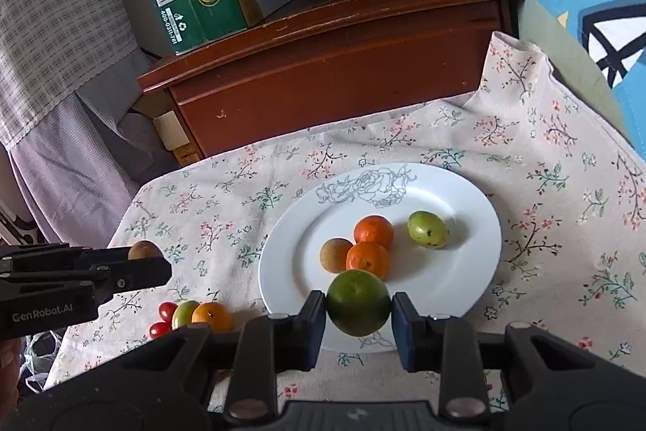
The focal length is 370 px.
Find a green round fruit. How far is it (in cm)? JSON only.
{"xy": [357, 302], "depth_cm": 13.6}
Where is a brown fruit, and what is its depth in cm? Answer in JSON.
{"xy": [336, 254], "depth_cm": 29.0}
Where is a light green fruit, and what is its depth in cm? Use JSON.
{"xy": [428, 229], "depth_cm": 28.0}
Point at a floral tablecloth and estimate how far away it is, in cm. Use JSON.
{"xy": [584, 276], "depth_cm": 23.3}
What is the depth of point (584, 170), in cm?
26.7
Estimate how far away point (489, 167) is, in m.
0.343
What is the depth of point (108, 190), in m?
0.600
